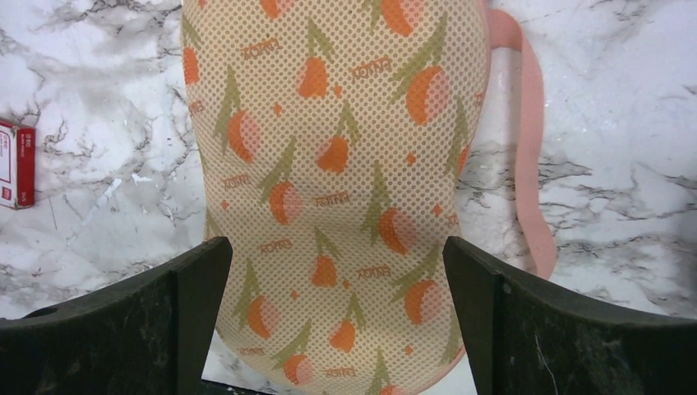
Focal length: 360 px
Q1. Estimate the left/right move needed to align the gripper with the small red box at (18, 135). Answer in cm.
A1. 25.9 centimetres left

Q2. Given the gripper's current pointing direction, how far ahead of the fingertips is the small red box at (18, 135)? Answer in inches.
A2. around 5.6 inches

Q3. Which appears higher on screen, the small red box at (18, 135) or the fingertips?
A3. the small red box at (18, 135)

